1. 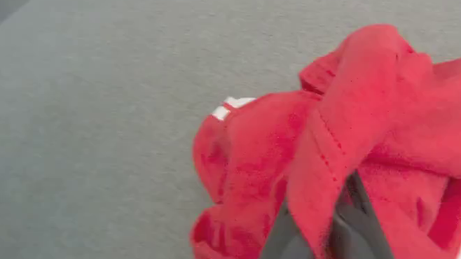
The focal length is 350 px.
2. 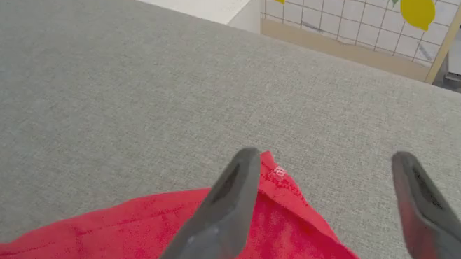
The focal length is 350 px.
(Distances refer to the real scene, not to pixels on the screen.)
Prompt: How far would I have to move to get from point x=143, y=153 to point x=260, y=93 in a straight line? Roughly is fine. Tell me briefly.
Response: Best guess: 10 cm.

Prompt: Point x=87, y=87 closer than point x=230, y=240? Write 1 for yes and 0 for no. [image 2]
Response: 0

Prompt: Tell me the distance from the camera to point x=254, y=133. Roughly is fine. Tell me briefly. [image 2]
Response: 25 cm.

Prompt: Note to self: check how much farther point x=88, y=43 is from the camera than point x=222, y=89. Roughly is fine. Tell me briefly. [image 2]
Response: Estimated 5 cm.

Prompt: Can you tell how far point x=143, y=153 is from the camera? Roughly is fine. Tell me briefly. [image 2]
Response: Depth: 25 cm.

